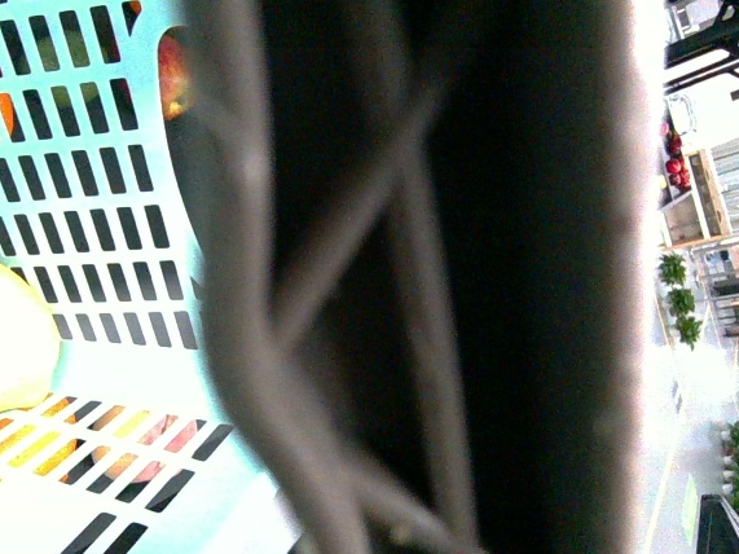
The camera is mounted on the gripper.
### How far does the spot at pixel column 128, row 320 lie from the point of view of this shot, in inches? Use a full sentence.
Relative to the camera, the spot at pixel column 128, row 320 sits at a depth of 11.1 in.

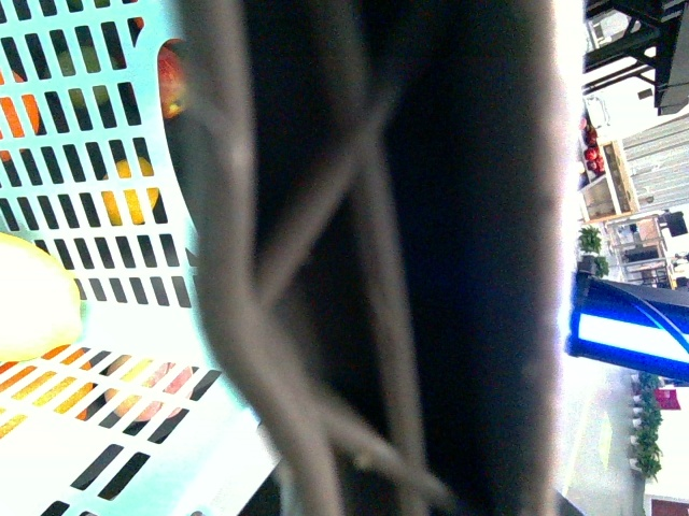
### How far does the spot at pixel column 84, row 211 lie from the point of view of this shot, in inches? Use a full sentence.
Relative to the camera, the spot at pixel column 84, row 211 sits at a depth of 10.8 in.

